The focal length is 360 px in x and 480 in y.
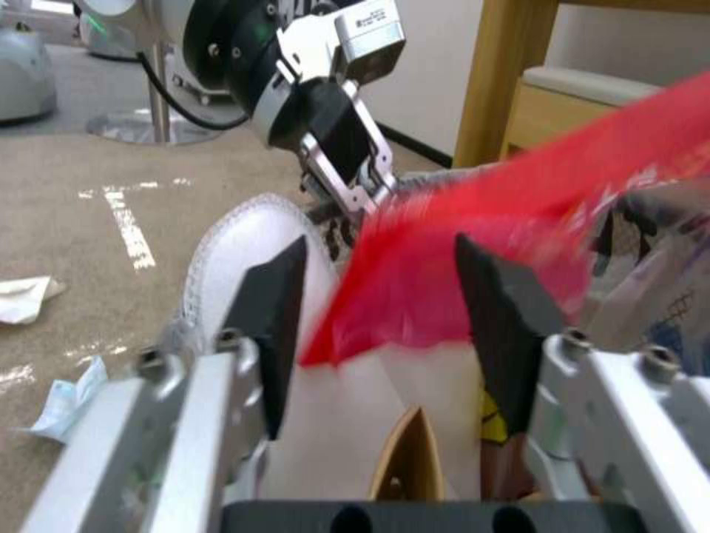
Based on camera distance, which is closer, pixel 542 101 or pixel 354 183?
pixel 354 183

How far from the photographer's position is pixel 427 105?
1.83 m

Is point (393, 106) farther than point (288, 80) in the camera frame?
Yes

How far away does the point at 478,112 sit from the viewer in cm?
118.2

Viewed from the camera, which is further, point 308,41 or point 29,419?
point 29,419

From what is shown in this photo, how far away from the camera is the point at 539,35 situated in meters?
1.21

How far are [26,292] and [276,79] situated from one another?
2.782 ft

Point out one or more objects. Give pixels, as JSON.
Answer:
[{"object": "white slipper", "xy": [243, 244]}]

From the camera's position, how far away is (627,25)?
1.17 m

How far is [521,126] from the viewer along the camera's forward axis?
965 millimetres

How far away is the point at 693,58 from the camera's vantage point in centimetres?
106.7

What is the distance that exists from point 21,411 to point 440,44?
1772mm

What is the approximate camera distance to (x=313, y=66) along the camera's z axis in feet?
0.74

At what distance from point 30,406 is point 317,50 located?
0.64 meters

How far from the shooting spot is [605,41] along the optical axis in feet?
3.98

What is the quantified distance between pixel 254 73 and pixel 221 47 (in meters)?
0.03

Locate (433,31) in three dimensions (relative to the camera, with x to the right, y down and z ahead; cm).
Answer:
(38.2, -86.1, 173.0)

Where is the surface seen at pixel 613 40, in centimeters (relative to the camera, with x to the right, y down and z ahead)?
(86.5, -57.6, 119.7)
